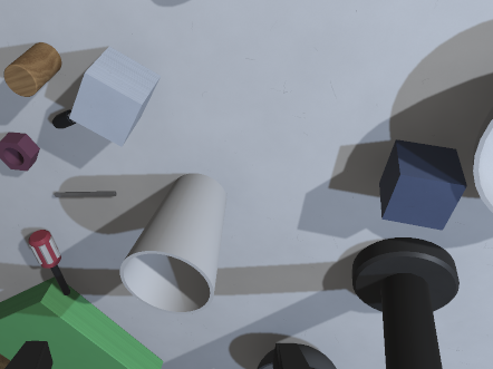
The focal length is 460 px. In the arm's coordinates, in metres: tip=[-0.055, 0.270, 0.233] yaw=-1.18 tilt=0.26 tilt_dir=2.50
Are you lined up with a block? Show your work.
Block: pixel (114, 96)
Spot straight below the gripper: (277, 5)
Offset right in the picture ≈ -0.105 m
Offset up in the picture ≈ -0.058 m
Picture right, in the arm's axes = (cos(yaw), sin(yaw)) = (cos(-1.18), sin(-1.18)) = (0.381, -0.925)
Picture up, in the arm's axes = (-sin(yaw), cos(yaw)) = (0.925, 0.381)
Move = offset right × picture right + offset up × picture up = -0.105 × (0.381, -0.925) + (-0.058) × (0.925, 0.381) = (-0.094, 0.075) m
New position = tip + move = (-0.055, 0.270) + (-0.094, 0.075) = (-0.149, 0.345) m
Length of the move = √((-0.094)² + 0.075²) = 0.120 m
Lined up (within 0.02 m)? 0.120 ≥ 0.02, so no
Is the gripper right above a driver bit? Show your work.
Driver bit: pixel (84, 194)
Spot straight below the gripper: (277, 5)
Offset right in the picture ≈ -0.171 m
Offset up in the picture ≈ -0.201 m
Picture right, in the arm's axes = (cos(yaw), sin(yaw)) = (cos(-1.18), sin(-1.18)) = (0.381, -0.925)
Picture up, in the arm's axes = (-sin(yaw), cos(yaw)) = (0.925, 0.381)
Move = offset right × picture right + offset up × picture up = -0.171 × (0.381, -0.925) + (-0.201) × (0.925, 0.381) = (-0.251, 0.082) m
New position = tip + move = (-0.055, 0.270) + (-0.251, 0.082) = (-0.306, 0.352) m
Length of the move = √((-0.251)² + 0.082²) = 0.264 m
Lined up (within 0.02 m)? 0.264 ≥ 0.02, so no
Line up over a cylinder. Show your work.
Cylinder: pixel (32, 69)
Spot straight below the gripper: (277, 5)
Offset right in the picture ≈ -0.171 m
Offset up in the picture ≈ -0.050 m
Picture right, in the arm's axes = (cos(yaw), sin(yaw)) = (cos(-1.18), sin(-1.18)) = (0.381, -0.925)
Picture up, in the arm's axes = (-sin(yaw), cos(yaw)) = (0.925, 0.381)
Move = offset right × picture right + offset up × picture up = -0.171 × (0.381, -0.925) + (-0.050) × (0.925, 0.381) = (-0.111, 0.139) m
New position = tip + move = (-0.055, 0.270) + (-0.111, 0.139) = (-0.166, 0.409) m
Length of the move = √((-0.111)² + 0.139²) = 0.178 m
Lined up to begin with (within 0.02 m)? 0.178 ≥ 0.02, so no
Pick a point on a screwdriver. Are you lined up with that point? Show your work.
Screwdriver: pixel (48, 255)
Spot straight below the gripper: (277, 5)
Offset right in the picture ≈ -0.220 m
Offset up in the picture ≈ -0.288 m
Picture right, in the arm's axes = (cos(yaw), sin(yaw)) = (cos(-1.18), sin(-1.18)) = (0.381, -0.925)
Picture up, in the arm's axes = (-sin(yaw), cos(yaw)) = (0.925, 0.381)
Move = offset right × picture right + offset up × picture up = -0.220 × (0.381, -0.925) + (-0.288) × (0.925, 0.381) = (-0.350, 0.094) m
New position = tip + move = (-0.055, 0.270) + (-0.350, 0.094) = (-0.405, 0.364) m
Length of the move = √((-0.350)² + 0.094²) = 0.362 m
Lined up (within 0.02 m)? 0.362 ≥ 0.02, so no
